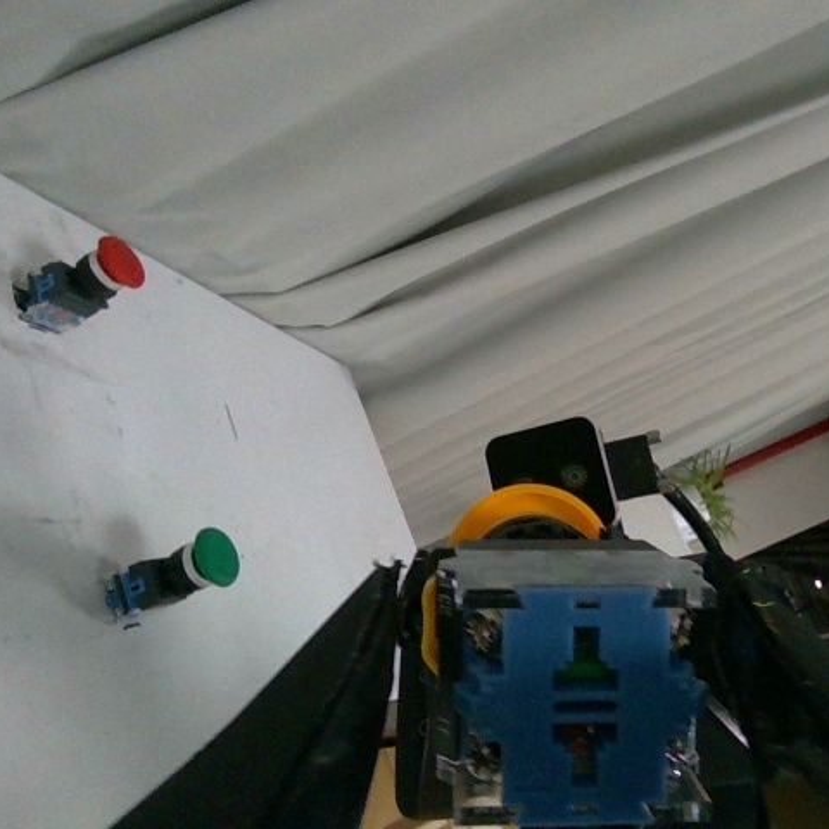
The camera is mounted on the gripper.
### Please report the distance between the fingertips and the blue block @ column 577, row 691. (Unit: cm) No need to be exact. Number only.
2

